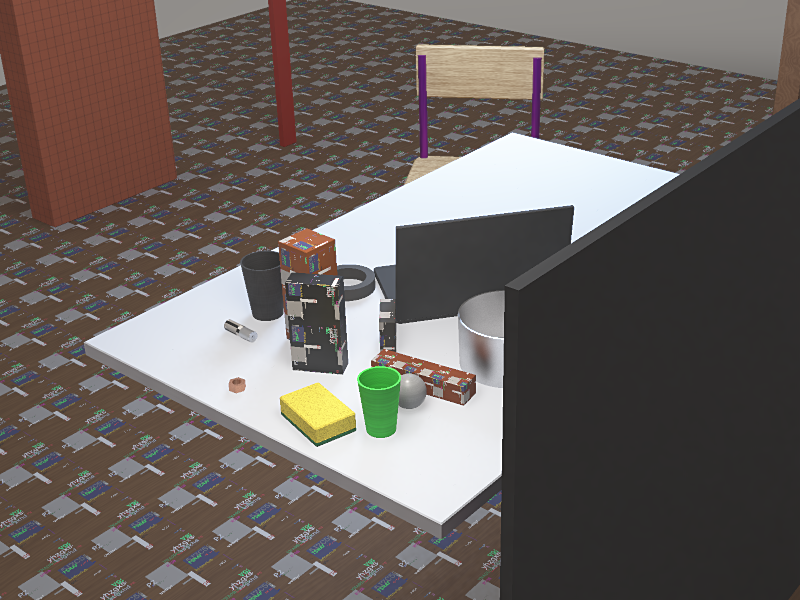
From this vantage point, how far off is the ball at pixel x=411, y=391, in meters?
1.83 m
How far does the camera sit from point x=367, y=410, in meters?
1.77 m
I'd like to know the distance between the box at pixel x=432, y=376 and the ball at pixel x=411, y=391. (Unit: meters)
0.06 m
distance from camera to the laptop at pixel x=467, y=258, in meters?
2.06 m
